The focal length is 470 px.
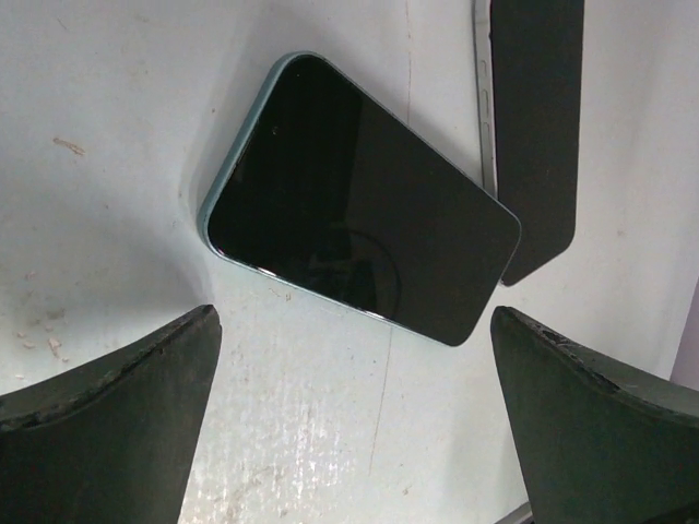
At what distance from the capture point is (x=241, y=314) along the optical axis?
16.5 centimetres

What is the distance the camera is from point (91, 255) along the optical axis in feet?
0.433

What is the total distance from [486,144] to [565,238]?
0.095 metres

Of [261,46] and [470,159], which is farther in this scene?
[470,159]

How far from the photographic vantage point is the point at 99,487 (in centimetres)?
8.3

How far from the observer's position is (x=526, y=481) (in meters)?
0.120

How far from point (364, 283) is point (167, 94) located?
0.097 m

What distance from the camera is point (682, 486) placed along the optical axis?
61mm

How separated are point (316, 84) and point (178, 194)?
0.057 metres

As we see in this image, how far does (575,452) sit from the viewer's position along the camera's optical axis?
0.301 feet

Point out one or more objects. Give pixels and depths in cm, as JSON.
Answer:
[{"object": "teal-edged phone", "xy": [363, 246], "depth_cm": 18.3}]

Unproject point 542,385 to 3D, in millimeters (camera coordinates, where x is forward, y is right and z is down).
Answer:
(108, 45, 29)

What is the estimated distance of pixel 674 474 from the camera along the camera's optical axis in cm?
6.2

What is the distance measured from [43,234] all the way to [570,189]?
0.250 m

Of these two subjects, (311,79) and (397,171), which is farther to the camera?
(397,171)

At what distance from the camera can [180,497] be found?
0.119 m

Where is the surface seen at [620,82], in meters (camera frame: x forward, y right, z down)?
(0.282, 0.166, -0.110)

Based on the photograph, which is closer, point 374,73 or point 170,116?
point 170,116
